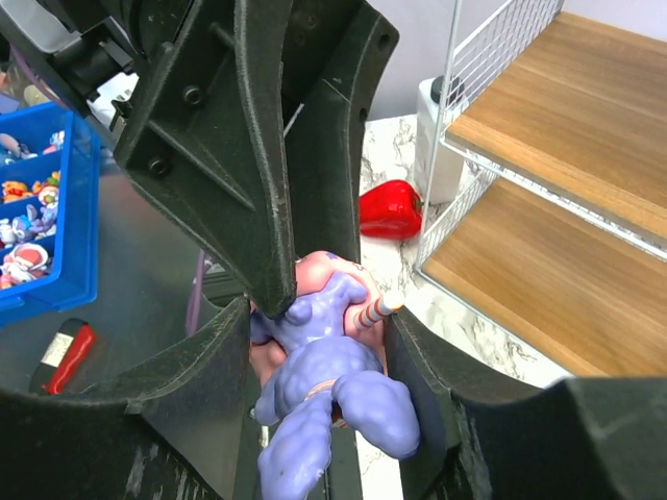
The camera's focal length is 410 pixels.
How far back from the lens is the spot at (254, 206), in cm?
around 13.7 centimeters
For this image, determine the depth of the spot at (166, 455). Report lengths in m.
around 0.067 meters
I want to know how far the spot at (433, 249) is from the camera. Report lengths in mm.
around 546 millimeters
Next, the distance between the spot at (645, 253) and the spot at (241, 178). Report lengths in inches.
around 21.8 inches
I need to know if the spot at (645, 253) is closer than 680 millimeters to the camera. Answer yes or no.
yes
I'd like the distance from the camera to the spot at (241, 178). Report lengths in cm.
around 14.0 centimeters
